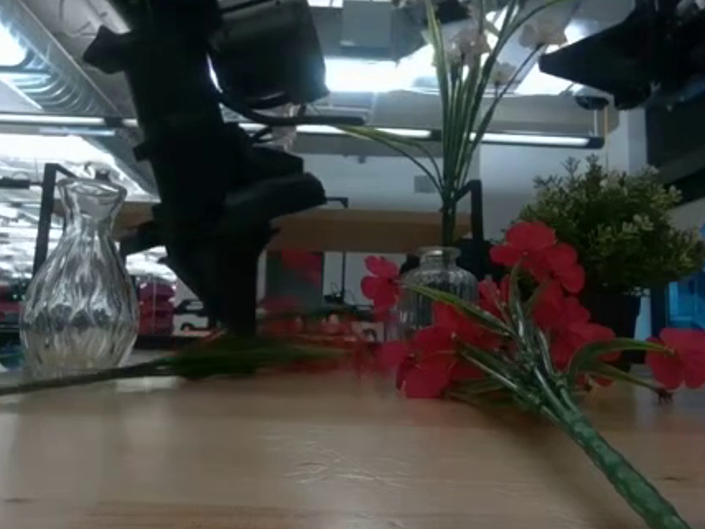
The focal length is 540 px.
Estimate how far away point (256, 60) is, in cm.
33.8
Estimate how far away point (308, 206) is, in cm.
31.7
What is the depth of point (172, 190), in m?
0.350
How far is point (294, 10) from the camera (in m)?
0.334
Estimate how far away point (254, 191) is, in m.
0.293
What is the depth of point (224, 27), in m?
0.336
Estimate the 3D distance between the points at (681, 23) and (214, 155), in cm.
31.2
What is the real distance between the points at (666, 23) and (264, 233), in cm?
30.2
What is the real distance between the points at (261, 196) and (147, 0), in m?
0.163
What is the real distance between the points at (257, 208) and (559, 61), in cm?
26.4
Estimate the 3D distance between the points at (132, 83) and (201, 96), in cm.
4.5
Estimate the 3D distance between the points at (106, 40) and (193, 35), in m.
0.056
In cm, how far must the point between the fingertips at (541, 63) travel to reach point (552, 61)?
1.0
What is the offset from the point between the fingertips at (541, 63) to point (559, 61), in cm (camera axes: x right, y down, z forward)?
1.0, 0.3, -1.0
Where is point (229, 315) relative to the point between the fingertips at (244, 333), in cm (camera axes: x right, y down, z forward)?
-0.8, -1.4, -1.4
